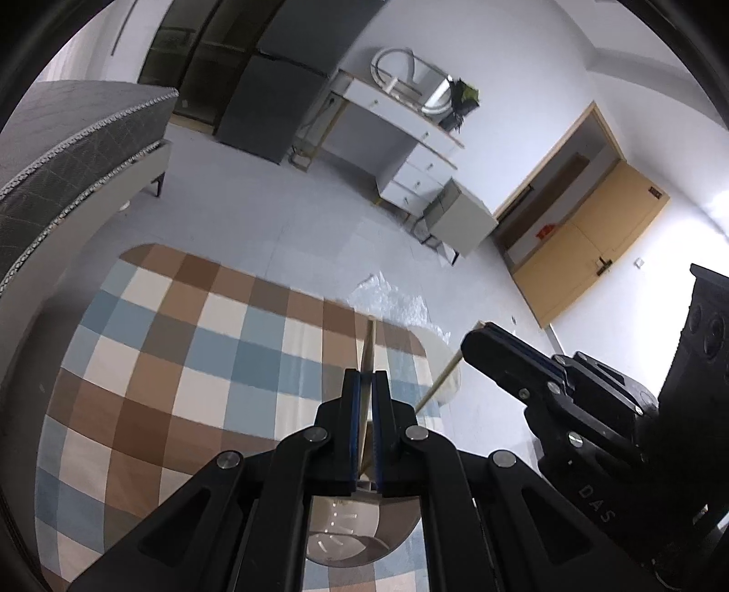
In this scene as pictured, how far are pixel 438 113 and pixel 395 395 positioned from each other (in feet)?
6.912

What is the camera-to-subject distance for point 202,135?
131.2cm

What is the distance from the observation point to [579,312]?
225.6 cm

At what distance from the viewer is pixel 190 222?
0.888 meters

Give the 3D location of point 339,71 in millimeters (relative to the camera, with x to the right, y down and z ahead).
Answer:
(-137, -1370, 1168)

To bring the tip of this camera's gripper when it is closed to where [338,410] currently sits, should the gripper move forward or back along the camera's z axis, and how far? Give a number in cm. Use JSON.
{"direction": "back", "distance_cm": 4.0}

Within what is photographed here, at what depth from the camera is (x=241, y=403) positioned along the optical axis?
0.304 metres

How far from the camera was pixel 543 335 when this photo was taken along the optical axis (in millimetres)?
2417

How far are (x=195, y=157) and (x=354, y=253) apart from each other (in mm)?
1036

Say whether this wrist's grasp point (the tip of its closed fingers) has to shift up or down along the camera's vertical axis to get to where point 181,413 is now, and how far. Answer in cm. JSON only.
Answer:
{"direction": "down", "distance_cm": 8.0}

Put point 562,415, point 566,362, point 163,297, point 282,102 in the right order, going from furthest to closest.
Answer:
point 282,102
point 163,297
point 566,362
point 562,415

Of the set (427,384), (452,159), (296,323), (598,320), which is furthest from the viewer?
(598,320)

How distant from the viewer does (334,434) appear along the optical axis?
0.079m

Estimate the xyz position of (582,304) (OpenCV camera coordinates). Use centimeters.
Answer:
(223.1, -6.0, 223.8)

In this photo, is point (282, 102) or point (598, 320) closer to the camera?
point (282, 102)

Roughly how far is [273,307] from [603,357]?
288.7cm

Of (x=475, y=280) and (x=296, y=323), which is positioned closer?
(x=296, y=323)

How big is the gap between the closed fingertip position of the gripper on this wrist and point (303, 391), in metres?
0.257

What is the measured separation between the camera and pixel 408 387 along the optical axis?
0.473 meters

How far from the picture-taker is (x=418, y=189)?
179.3 centimetres

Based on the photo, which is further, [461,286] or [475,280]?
[475,280]

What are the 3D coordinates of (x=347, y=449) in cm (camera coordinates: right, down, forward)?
(-0.5, 4.0, 7.4)

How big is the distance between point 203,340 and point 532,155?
2779mm

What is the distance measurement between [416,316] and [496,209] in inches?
74.21

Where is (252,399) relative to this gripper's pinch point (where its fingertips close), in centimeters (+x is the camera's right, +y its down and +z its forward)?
(-13.7, 7.4, 18.5)

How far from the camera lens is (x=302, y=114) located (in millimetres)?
1308

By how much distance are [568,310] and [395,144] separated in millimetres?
2341
